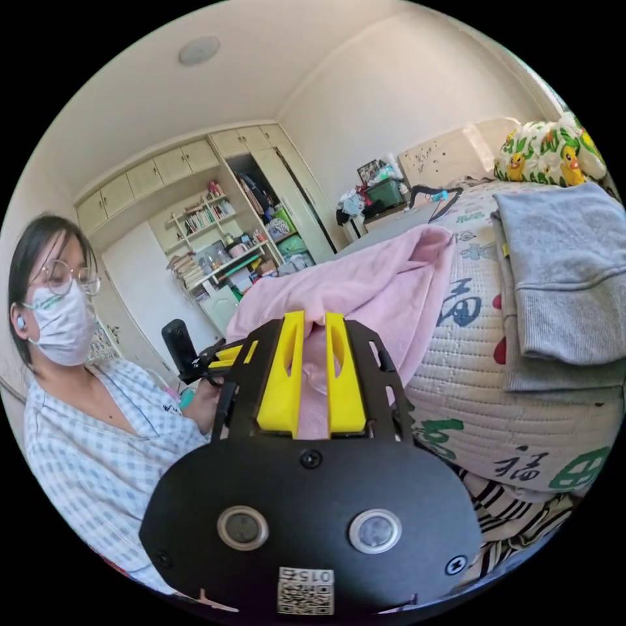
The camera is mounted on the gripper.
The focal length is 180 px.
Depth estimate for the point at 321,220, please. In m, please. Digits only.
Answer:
3.06
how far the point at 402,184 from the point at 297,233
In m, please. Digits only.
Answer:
1.82
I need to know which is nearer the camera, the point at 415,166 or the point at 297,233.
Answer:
point at 415,166
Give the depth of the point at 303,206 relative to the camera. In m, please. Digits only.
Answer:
2.88
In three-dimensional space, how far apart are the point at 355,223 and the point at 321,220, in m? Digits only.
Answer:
0.86
